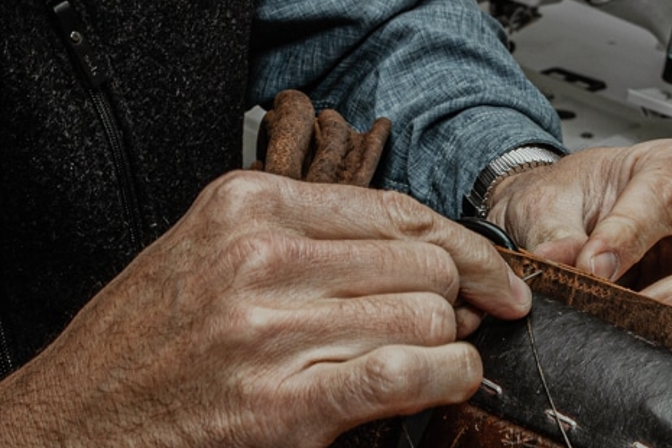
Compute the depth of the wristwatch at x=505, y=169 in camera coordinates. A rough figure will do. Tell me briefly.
Maybe 89 cm.
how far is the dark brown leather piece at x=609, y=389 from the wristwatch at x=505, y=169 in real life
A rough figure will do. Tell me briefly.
Roughly 21 cm in a straight line.
